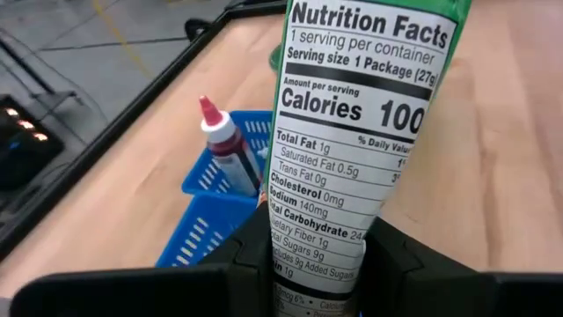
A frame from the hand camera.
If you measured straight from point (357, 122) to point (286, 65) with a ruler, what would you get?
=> 0.022 metres
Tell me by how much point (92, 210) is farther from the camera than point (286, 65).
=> 0.290 metres
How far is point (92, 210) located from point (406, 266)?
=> 0.402 metres
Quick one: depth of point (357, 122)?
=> 0.060 metres
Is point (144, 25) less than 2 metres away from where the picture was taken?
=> no
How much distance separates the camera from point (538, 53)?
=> 0.340 metres
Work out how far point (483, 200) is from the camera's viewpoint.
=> 0.241 metres
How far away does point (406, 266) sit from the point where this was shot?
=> 0.060 metres
